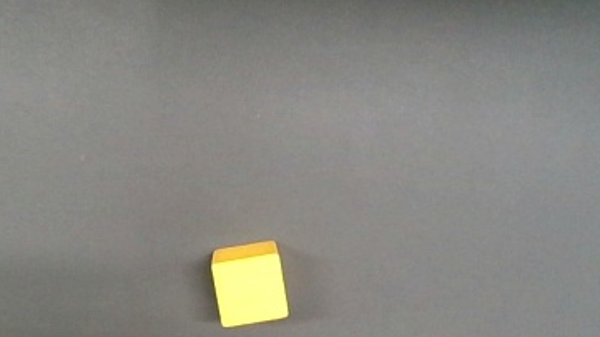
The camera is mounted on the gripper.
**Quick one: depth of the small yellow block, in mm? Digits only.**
472

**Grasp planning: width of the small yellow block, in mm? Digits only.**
50

